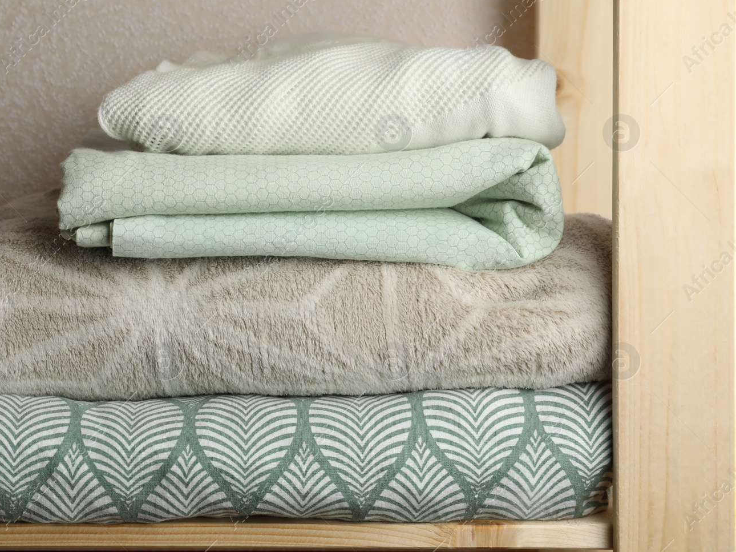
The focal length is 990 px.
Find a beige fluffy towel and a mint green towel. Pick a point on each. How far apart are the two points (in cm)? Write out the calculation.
Beige fluffy towel: pixel (259, 318), depth ≈ 54.4 cm
Mint green towel: pixel (320, 204), depth ≈ 54.4 cm
Difference in the image plane ≈ 7.1 cm
Depth difference = 54.4 - 54.4 = 0.0 cm
Distance = √(difference in the image plane² + depth difference²) = √(7.1² + 0.0²) = 7.1 cm
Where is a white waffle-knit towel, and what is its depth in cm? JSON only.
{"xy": [336, 100], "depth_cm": 56.4}
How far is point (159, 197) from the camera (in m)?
0.539
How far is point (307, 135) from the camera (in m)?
0.569
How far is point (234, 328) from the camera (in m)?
0.545
